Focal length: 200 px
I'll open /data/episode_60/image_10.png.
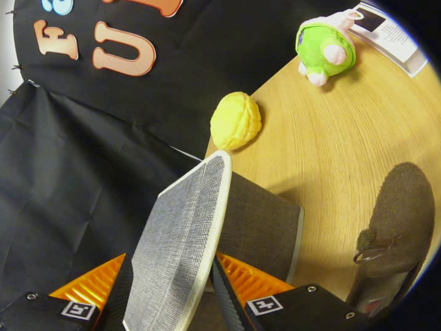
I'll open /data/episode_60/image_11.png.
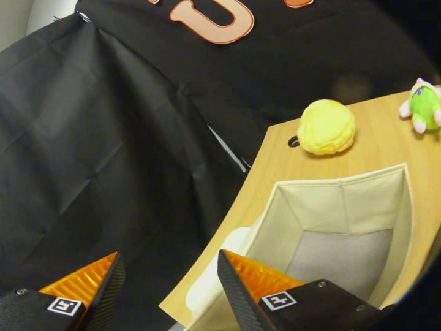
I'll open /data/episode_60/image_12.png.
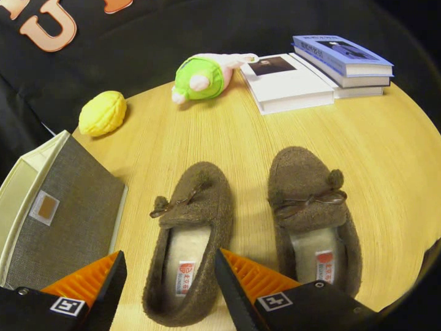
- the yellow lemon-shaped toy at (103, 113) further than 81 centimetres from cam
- no
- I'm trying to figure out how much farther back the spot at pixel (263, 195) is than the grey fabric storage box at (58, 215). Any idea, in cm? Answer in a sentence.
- I'd say 8.9 centimetres.
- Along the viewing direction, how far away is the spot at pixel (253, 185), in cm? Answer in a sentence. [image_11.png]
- The spot at pixel (253, 185) sits about 62.9 centimetres away.
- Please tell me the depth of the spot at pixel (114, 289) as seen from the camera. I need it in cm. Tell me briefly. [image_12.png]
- Roughly 8.3 centimetres.
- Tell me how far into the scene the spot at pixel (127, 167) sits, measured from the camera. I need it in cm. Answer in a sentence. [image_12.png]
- The camera is 40.2 centimetres from the spot at pixel (127, 167).
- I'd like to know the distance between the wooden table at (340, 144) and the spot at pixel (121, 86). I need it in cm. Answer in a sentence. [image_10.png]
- It comes to 93.5 centimetres.
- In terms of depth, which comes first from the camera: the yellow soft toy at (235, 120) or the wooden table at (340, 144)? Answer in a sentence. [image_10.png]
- The wooden table sits closer.
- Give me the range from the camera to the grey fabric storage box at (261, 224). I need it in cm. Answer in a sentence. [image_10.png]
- It's 21.8 centimetres away.
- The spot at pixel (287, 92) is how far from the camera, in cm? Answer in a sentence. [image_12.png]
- The spot at pixel (287, 92) sits about 35.2 centimetres away.
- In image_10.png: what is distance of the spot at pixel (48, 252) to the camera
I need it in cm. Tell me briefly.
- Close to 64.0 centimetres.
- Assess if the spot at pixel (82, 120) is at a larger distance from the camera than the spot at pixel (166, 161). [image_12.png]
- yes
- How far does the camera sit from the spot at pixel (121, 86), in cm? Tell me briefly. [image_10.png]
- Around 81.5 centimetres.
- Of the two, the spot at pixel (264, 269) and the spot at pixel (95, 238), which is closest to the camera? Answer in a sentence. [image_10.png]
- That's the spot at pixel (264, 269).
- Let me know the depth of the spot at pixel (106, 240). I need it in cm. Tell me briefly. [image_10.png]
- 79.5 centimetres from the camera.
